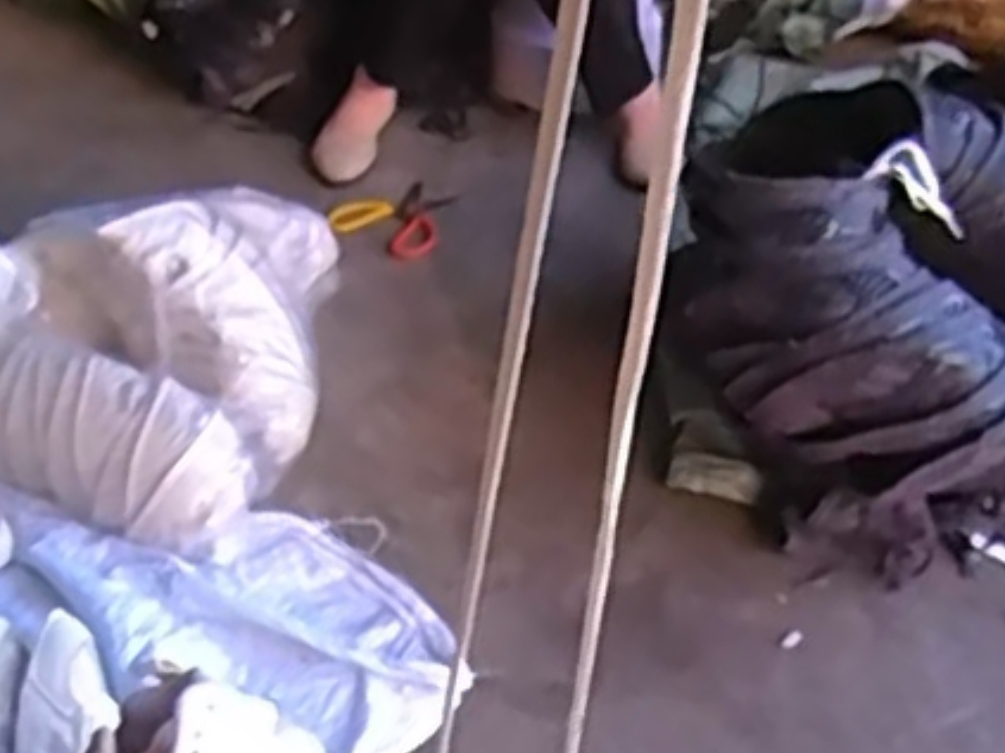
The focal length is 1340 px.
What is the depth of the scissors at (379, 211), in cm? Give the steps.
Edges: (328, 222), (458, 196)
True size across the view ≈ 17.2 cm
Size in pixels = sqrt((458 - 328)^2 + (222 - 196)^2) = 133 px
Depth = focal length * true size / size in pixels = 1340 * 17.2 / 133 = 173.3 cm
